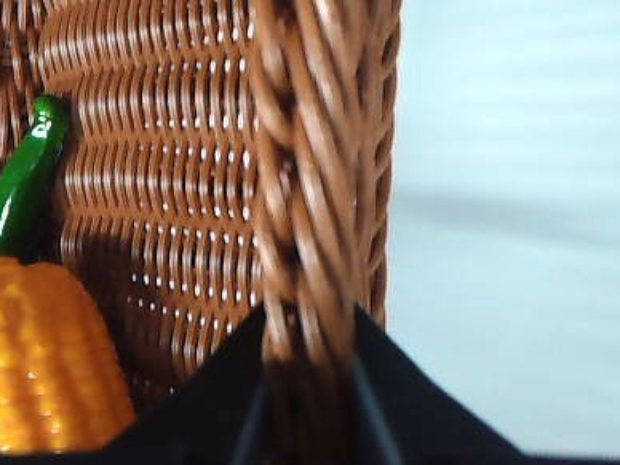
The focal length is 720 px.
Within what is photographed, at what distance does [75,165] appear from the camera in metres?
0.225

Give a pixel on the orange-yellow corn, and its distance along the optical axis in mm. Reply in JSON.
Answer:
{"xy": [16, 365], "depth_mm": 182}

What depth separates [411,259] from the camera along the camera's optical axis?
31.9cm

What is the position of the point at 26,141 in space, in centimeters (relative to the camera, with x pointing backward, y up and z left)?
(-22.5, 2.9, 8.9)

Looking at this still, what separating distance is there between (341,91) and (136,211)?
0.121 meters

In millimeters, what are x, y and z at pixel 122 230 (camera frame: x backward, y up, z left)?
(-213, 1, 55)

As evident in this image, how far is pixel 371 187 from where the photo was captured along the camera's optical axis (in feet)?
0.382

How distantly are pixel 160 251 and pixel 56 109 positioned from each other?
6.3cm

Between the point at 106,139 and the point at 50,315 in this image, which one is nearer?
the point at 50,315

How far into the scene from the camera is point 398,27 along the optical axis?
0.435ft

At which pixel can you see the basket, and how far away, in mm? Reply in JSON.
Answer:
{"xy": [166, 117], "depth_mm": 200}

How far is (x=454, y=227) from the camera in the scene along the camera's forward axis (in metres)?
0.308

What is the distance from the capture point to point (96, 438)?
182 mm

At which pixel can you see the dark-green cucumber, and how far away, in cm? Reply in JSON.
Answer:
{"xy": [19, 189], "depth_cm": 22.1}

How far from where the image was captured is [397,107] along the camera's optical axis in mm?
336

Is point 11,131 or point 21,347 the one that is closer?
point 21,347

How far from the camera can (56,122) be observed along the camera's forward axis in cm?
22.6

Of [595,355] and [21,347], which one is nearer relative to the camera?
[21,347]

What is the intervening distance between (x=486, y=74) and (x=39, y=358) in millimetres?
215

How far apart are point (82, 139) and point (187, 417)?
155mm
